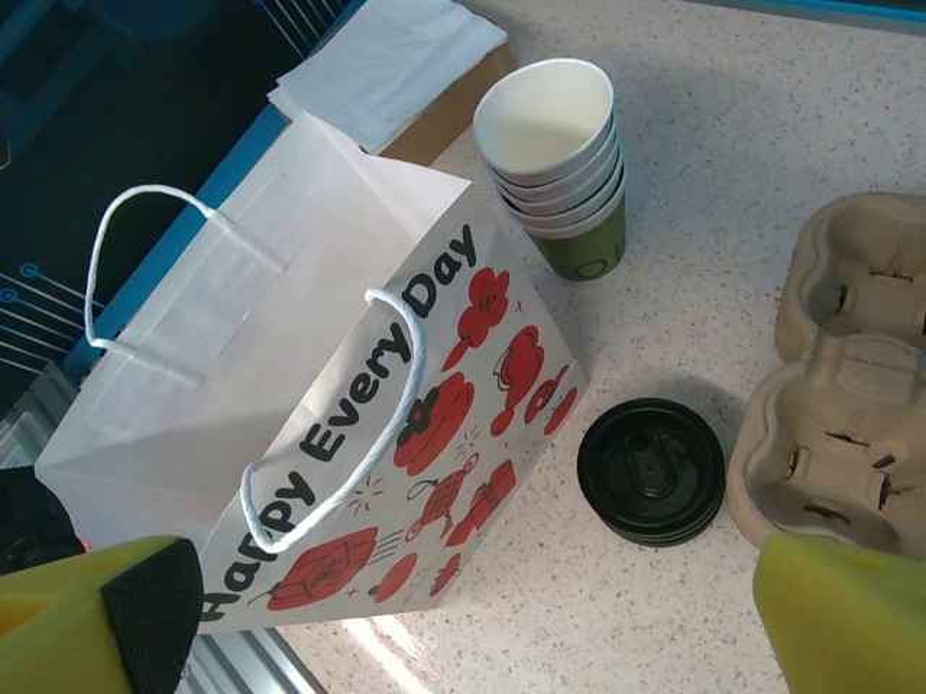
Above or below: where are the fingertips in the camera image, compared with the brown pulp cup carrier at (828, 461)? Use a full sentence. In the camera image, the fingertips are below the brown pulp cup carrier at (828, 461).
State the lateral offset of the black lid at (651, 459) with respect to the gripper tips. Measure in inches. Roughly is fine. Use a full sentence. Measured left/right from the fingertips, the black lid at (651, 459) sits 5in to the right.
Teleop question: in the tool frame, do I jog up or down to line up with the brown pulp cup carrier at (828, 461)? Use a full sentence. For pointing at the brown pulp cup carrier at (828, 461), the required vertical shift in the gripper's own frame is down.
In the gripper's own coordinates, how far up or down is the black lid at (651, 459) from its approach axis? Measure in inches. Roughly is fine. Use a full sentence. The up/down offset of the black lid at (651, 459) from the tool axis, in the gripper frame, is 6in down.
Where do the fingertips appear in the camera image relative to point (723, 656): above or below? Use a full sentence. In the camera image, the fingertips are above point (723, 656).
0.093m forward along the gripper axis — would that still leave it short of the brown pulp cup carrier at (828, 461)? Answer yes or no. yes
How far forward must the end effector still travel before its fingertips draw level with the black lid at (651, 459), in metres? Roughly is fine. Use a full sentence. In the gripper's forward direction, the gap from the tips to the black lid at (651, 459) measures 0.24m.
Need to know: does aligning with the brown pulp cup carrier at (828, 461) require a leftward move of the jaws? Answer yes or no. no
